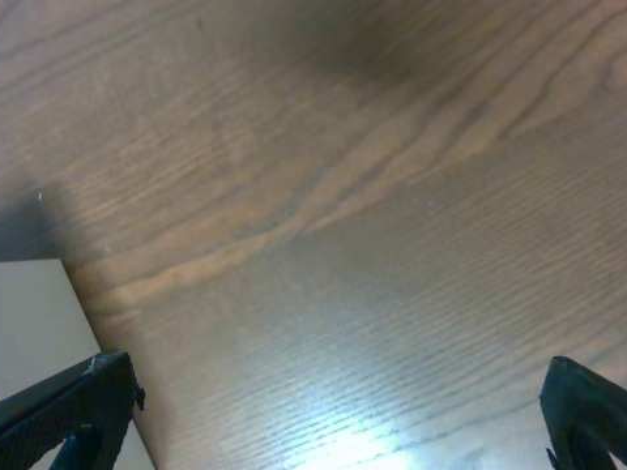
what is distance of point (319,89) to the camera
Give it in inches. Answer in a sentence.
In camera coordinates, point (319,89) has a depth of 11.8in.
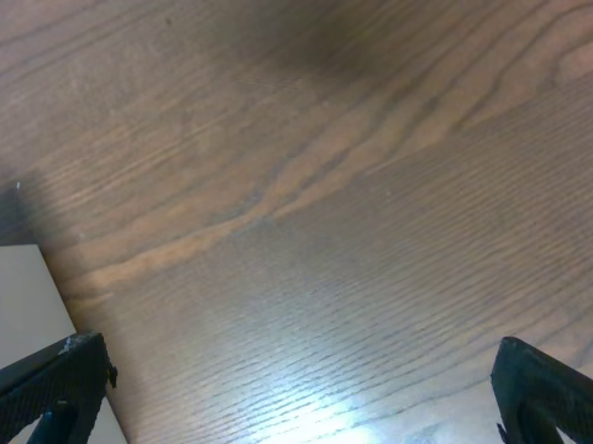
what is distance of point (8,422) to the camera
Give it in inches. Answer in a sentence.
In camera coordinates, point (8,422) has a depth of 2.6in.
